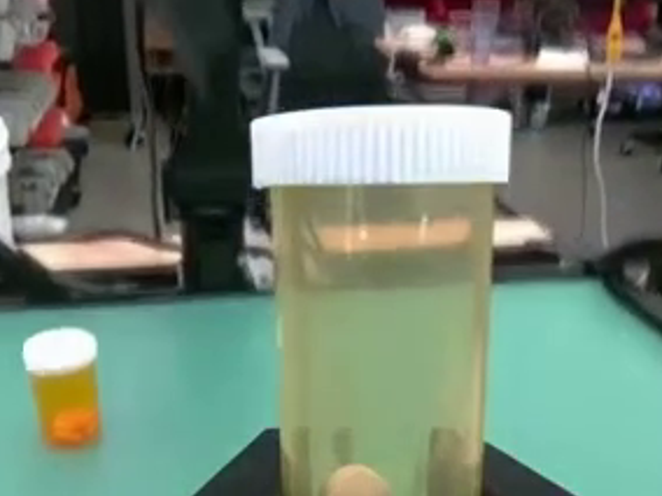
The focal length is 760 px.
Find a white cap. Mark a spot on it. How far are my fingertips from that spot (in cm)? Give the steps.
Where the fingertips would meet: at (361, 456), depth: about 10.9 cm
White cap: at (374, 145), depth: about 6.8 cm
Forward = object depth - fingertip depth = 6.8 - 10.9 = -4.1 cm
Right of the fingertips: about -0.3 cm
Down from the fingertips: about -3.5 cm
Straight-line distance = sqrt(forward^2 + right^2 + down^2) = sqrt((-4.1)^2 + (-0.3)^2 + (-3.5)^2) = 5.4 cm
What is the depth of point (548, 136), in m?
4.540
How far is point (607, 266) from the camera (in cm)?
71.3
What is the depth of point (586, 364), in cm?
58.7
